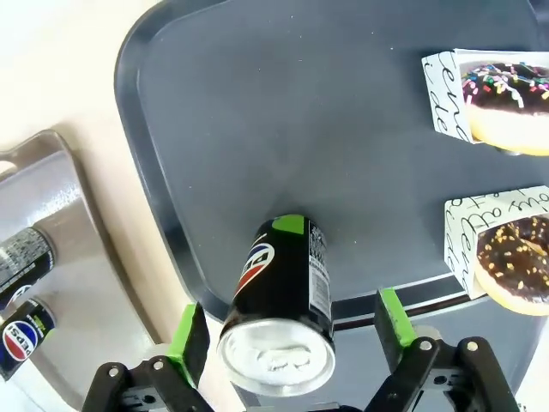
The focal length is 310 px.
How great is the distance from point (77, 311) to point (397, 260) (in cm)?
33.2

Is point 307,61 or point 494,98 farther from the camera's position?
point 307,61

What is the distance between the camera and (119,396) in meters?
0.083

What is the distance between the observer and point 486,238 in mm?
165

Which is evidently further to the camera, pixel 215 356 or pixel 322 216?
pixel 215 356

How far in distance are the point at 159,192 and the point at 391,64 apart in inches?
7.39

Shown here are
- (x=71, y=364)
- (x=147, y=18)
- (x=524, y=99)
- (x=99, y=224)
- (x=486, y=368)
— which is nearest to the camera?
(x=486, y=368)

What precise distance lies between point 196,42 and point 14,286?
0.252 metres

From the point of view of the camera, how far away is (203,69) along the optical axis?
19.1cm

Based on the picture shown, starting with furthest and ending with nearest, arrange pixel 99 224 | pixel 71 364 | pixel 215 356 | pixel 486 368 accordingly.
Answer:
pixel 71 364, pixel 215 356, pixel 99 224, pixel 486 368

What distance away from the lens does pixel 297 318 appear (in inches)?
4.56

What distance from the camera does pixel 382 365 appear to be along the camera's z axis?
0.890 ft

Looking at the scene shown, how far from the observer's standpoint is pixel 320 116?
7.69 inches

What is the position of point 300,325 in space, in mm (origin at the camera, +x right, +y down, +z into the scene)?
(10, 44, 114)

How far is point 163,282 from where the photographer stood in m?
0.260

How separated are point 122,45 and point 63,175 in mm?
125

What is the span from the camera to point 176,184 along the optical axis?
0.223 meters

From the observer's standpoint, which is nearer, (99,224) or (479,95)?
(479,95)

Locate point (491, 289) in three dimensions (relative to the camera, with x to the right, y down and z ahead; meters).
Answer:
(0.134, 0.049, 0.155)

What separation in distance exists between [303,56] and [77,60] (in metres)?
0.179

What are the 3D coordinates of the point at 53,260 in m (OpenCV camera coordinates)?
(-0.228, 0.052, 0.262)

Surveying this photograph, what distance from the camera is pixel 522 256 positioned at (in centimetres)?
14.7

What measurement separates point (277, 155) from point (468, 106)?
0.411 ft
